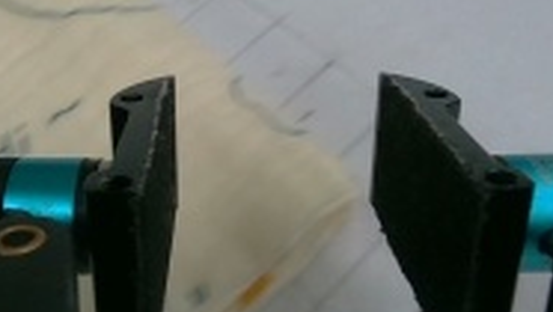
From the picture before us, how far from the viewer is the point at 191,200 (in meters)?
0.112

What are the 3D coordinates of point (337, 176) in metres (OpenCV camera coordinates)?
(0.010, 0.003, 0.115)

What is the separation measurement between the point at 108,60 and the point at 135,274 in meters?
0.080

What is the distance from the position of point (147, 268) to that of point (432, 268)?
0.036m

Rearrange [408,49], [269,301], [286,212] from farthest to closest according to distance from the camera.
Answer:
[408,49], [269,301], [286,212]

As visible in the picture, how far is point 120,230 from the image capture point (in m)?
0.070

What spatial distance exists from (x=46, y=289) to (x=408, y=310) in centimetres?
9.1

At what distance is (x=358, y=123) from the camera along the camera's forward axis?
6.15 inches

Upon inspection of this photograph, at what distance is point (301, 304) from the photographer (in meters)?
0.137

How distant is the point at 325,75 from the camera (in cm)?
16.3

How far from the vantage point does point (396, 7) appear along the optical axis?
171 millimetres

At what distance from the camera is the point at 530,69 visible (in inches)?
6.30

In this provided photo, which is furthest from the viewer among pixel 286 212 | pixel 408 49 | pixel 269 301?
pixel 408 49

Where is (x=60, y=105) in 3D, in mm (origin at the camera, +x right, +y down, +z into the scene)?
(-47, -11, 136)

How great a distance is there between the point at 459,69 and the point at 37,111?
0.100 m

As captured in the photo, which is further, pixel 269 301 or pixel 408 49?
pixel 408 49

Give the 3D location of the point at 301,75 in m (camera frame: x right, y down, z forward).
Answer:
(0.006, -0.020, 0.164)

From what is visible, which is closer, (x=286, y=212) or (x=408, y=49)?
(x=286, y=212)

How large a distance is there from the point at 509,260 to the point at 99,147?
0.083m

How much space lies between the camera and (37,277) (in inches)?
2.40

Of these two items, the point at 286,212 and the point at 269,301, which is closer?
the point at 286,212

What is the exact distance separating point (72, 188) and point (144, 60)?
6.7 centimetres

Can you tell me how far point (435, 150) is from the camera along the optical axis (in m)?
0.083
